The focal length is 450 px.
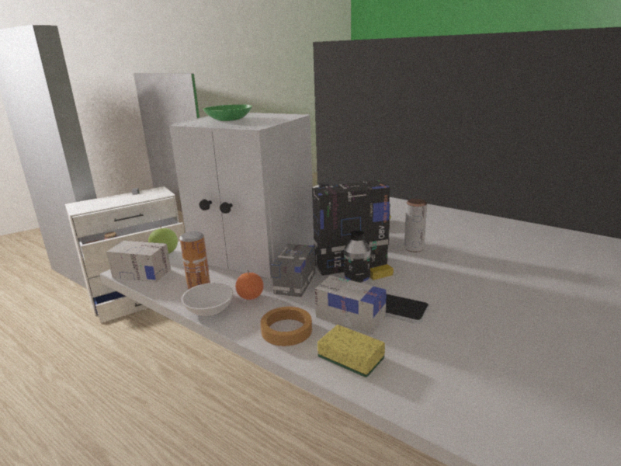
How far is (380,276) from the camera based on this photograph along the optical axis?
41.43 inches

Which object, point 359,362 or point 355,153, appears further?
point 355,153

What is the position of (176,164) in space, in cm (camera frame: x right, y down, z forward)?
(-32.2, -16.5, 107.4)

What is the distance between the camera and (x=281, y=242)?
3.550ft

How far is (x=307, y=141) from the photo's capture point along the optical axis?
3.696 feet

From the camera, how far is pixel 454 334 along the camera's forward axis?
843 mm

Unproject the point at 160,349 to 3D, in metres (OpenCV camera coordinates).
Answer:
(-0.785, 0.606, 2.333)

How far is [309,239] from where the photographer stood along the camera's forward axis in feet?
4.005

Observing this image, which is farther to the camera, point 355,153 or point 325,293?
point 355,153

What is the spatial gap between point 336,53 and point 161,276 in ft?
3.218

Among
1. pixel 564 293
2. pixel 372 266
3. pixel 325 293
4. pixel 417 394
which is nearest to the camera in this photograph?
pixel 417 394

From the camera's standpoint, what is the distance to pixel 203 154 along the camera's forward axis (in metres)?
1.025

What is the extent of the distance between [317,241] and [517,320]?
1.509 feet

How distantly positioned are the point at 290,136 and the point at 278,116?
9.3 centimetres

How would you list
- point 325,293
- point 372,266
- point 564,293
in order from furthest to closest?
point 372,266, point 564,293, point 325,293

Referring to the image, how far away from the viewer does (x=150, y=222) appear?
2754mm

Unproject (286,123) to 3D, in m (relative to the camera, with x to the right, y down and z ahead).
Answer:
(-0.054, -0.252, 1.024)

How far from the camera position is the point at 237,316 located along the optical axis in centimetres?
92.6

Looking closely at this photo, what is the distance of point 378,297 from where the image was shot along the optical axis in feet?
2.776

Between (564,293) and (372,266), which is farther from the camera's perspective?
(372,266)

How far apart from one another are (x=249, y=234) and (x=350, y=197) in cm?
25.0

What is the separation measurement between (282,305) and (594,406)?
0.574 m

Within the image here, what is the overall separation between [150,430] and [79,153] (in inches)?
63.97
